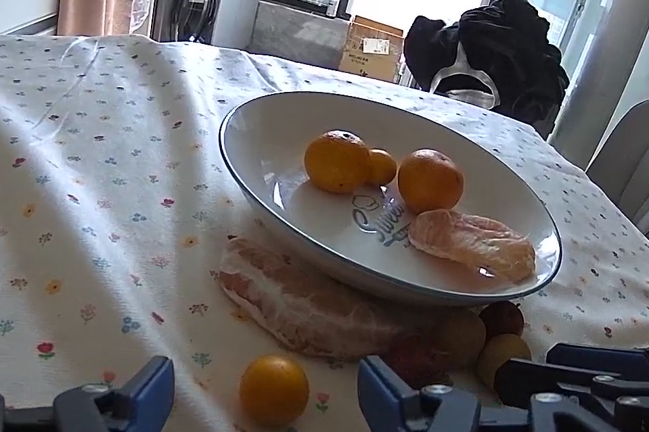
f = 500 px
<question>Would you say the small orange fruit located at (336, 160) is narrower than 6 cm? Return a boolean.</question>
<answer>true</answer>
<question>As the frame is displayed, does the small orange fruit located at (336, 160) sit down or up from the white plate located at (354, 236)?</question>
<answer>up</answer>
